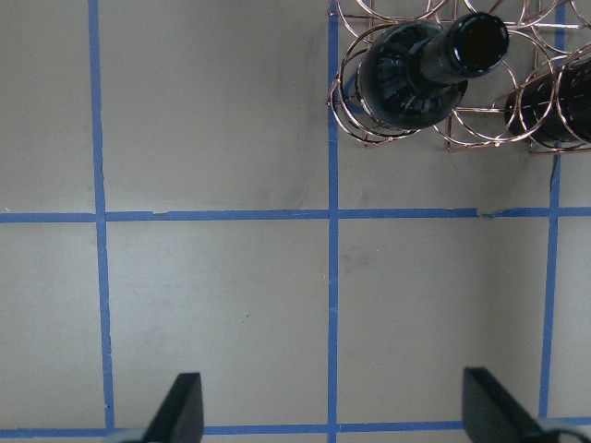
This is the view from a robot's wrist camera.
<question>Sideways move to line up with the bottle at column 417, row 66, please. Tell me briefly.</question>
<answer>For the bottle at column 417, row 66: 5.5 centimetres right.</answer>
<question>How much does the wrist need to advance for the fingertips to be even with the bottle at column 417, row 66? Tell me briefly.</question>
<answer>About 9.1 centimetres.</answer>
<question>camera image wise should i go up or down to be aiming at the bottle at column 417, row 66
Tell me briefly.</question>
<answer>Looks like up.</answer>
